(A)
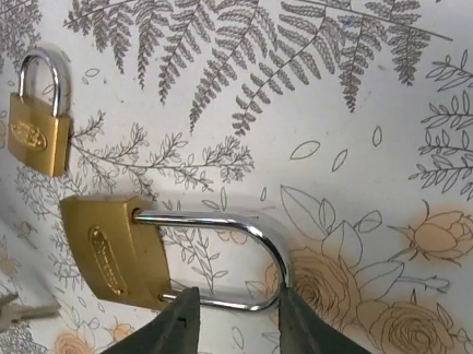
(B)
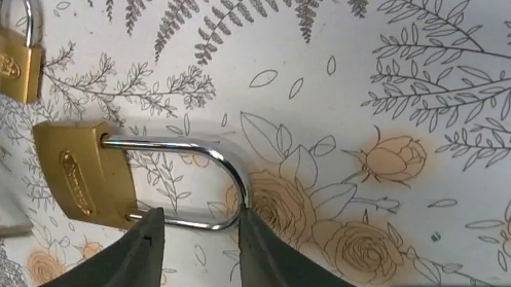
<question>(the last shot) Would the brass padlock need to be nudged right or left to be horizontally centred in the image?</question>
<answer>right</answer>
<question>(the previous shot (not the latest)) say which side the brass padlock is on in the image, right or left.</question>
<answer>left</answer>
